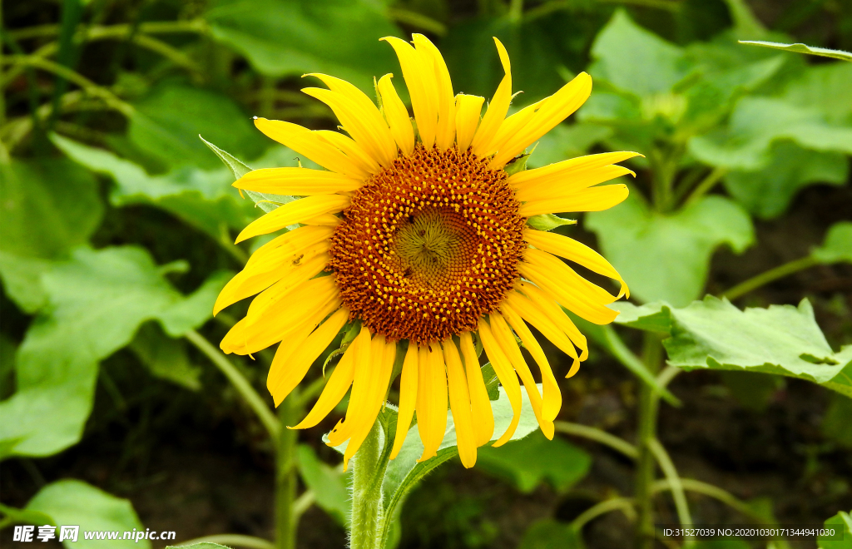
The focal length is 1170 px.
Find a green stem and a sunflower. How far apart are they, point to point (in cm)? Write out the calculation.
Green stem: at (237, 382), depth ~ 69.6 cm
Sunflower: at (423, 255), depth ~ 45.8 cm
Offset across the image ~ 13.2 cm
Depth offset = 69.6 - 45.8 = 23.8 cm
Distance = sqrt(offset across the image**2 + depth offset**2) = sqrt(13.2**2 + 23.8**2) = 27.2 cm
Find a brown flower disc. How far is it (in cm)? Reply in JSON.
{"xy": [428, 245], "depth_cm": 45.6}
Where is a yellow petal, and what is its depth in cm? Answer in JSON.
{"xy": [566, 172], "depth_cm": 43.3}
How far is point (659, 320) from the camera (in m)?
0.477
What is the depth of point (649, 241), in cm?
72.8
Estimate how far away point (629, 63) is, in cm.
84.8
